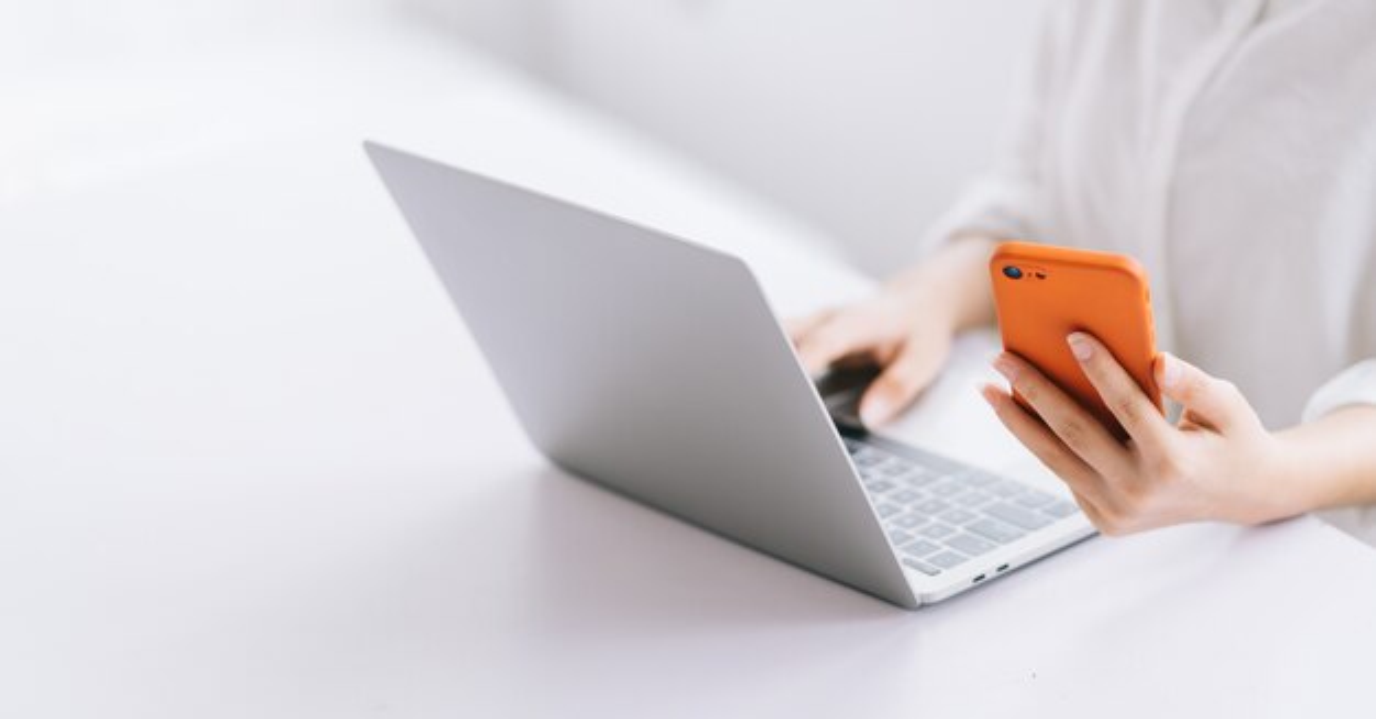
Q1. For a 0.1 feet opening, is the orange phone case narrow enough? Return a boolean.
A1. false

